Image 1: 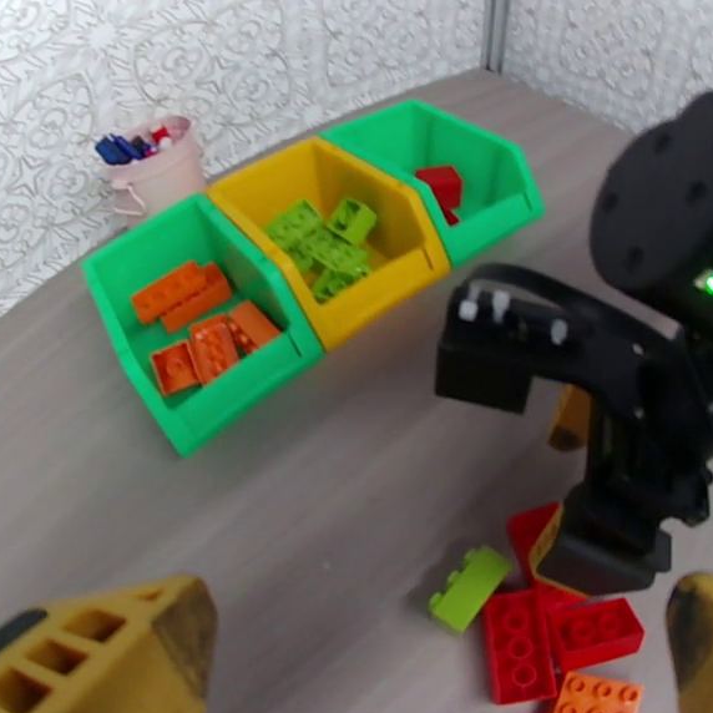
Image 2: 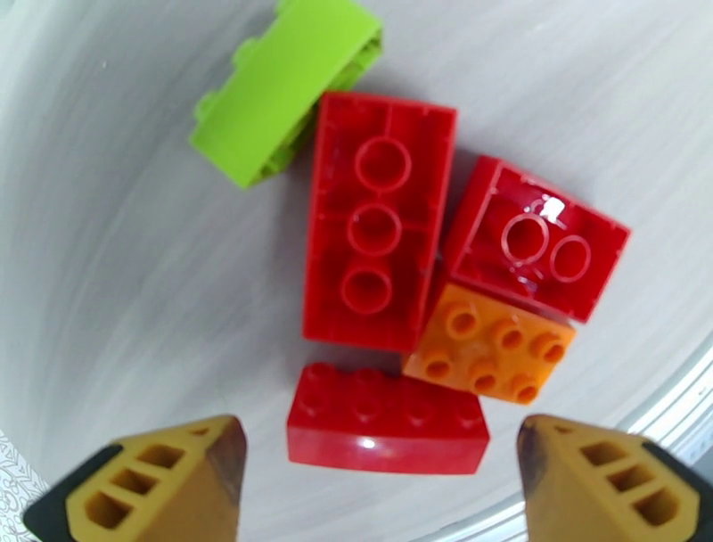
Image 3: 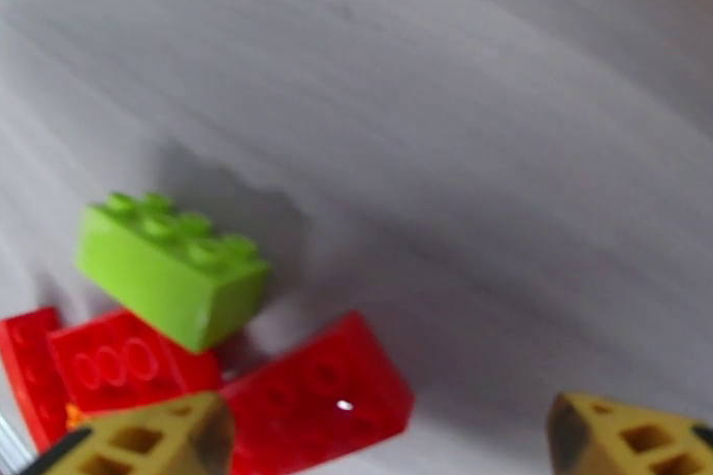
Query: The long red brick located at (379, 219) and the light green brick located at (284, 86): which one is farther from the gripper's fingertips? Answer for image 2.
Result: light green brick
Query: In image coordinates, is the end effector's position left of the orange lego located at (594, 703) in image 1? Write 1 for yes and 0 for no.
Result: 1
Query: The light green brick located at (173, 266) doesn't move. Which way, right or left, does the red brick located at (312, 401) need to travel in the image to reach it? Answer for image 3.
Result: left
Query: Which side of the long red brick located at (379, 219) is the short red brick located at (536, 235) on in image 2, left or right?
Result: right
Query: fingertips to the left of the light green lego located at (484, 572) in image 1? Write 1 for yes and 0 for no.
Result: 1
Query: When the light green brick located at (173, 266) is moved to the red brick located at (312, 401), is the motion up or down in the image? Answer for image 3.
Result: down
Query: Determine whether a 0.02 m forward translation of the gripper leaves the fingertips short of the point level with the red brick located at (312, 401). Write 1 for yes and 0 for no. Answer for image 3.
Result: 0
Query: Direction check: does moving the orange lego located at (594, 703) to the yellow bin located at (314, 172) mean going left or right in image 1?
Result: left
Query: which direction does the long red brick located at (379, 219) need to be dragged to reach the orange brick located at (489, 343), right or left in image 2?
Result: right
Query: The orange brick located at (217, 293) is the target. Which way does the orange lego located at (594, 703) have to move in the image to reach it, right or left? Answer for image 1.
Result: left
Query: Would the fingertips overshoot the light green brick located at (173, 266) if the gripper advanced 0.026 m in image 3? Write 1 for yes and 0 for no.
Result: 1
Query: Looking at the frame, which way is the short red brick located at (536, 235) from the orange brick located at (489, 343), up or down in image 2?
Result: up
